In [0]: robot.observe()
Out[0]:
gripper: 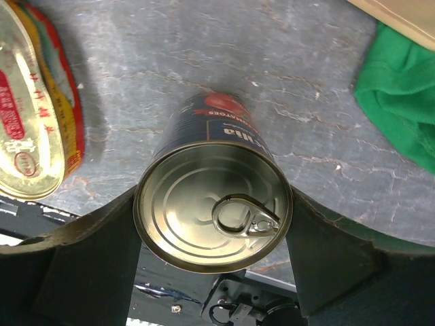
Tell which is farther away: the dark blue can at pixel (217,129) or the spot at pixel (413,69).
the spot at pixel (413,69)
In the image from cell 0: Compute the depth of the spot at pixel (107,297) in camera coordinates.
3.6 inches
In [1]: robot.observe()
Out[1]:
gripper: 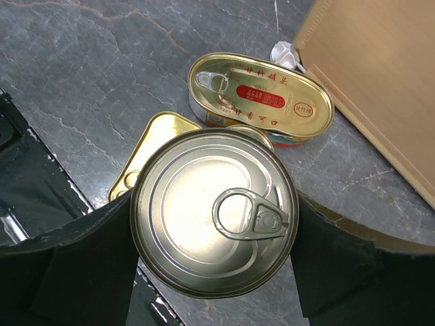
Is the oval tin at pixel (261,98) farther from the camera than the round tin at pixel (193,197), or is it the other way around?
the oval tin
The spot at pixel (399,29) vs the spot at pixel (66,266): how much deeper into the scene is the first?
5.0 inches
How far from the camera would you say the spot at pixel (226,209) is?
4.5 inches
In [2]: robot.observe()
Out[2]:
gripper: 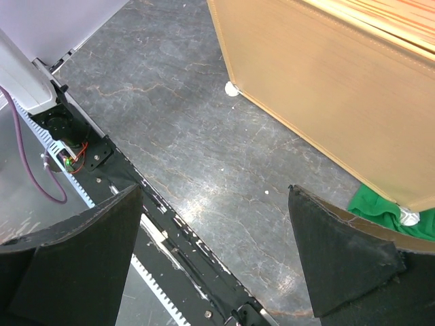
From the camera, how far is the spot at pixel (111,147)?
23.5 inches
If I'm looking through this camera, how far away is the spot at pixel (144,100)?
24.5 inches
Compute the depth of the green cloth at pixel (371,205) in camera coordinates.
17.6 inches
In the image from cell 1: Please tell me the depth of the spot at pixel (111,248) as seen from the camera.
3.8 inches
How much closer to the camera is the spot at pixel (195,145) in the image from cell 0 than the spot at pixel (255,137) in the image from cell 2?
16.9 inches
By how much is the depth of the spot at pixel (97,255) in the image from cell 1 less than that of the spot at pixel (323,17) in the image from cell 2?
6.3 inches
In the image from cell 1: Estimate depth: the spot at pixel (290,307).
10.3 inches
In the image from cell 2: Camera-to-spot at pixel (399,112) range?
10.6 inches
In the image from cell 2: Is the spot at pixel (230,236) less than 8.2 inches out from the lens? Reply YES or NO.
NO
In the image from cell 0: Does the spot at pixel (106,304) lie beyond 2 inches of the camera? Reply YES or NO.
YES
